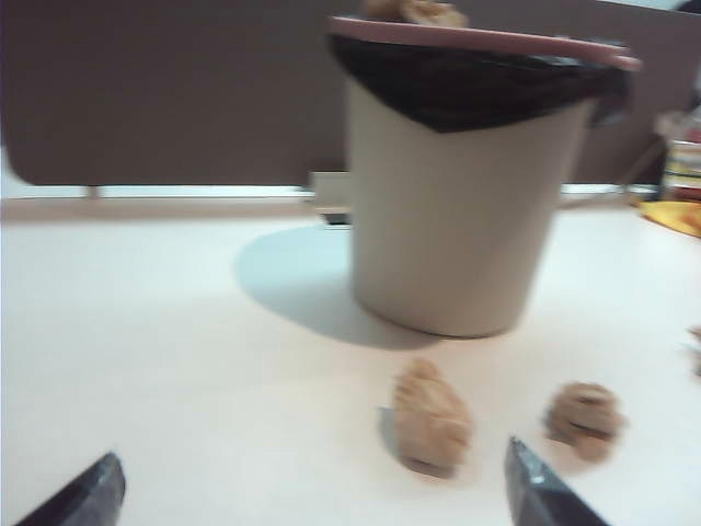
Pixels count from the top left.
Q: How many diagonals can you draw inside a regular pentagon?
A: A regular pentagon has five diagonals.
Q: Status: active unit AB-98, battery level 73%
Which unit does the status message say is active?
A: AB-98
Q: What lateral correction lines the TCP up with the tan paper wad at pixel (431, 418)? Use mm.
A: Right: 53 mm
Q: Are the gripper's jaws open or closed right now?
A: The gripper is open, with a wide gap between its two fingers.
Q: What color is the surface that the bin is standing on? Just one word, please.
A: White
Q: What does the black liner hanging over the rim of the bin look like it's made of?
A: It looks like thin plastic, like a bin bag.
